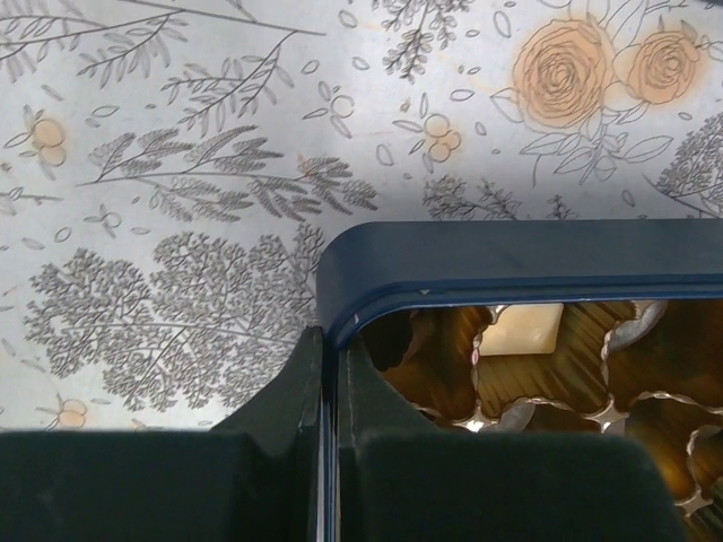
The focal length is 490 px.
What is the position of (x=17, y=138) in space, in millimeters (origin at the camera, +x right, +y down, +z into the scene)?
(-123, -47, 167)

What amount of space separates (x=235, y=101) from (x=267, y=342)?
9.7cm

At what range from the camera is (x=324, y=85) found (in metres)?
0.176

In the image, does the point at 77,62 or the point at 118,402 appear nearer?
the point at 77,62

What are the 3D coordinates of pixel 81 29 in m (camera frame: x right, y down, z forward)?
(-0.095, -0.082, 0.159)

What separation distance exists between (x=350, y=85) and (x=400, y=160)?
0.033 metres

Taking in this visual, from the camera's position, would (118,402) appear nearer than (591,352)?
No

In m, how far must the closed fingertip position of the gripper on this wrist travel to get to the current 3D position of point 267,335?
0.064

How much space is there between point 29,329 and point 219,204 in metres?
0.094

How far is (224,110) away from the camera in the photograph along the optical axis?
174mm

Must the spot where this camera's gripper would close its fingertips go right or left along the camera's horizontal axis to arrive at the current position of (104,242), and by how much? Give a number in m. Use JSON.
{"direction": "left", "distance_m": 0.090}

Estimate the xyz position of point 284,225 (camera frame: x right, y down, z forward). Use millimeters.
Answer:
(-31, -18, 190)

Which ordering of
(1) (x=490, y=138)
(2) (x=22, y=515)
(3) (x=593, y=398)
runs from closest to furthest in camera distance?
(2) (x=22, y=515), (3) (x=593, y=398), (1) (x=490, y=138)

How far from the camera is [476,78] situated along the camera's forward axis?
183 millimetres

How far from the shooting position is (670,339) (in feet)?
0.576

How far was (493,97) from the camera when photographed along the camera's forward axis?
186mm

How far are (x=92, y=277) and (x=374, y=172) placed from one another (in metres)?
0.118

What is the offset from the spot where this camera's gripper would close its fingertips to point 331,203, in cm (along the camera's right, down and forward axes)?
(-0.3, -4.7, 4.1)

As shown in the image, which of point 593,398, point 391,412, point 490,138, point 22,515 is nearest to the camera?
point 22,515

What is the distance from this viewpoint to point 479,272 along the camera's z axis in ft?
0.426

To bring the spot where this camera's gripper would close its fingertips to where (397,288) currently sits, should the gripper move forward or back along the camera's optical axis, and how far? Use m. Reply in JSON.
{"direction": "back", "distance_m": 0.027}

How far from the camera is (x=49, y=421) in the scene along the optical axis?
7.98 inches

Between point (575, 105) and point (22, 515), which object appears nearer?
point (22, 515)

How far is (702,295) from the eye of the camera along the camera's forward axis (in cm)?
13.1

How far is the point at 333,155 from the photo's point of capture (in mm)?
184

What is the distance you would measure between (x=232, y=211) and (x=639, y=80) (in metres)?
0.166

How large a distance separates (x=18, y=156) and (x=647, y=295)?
0.683 ft
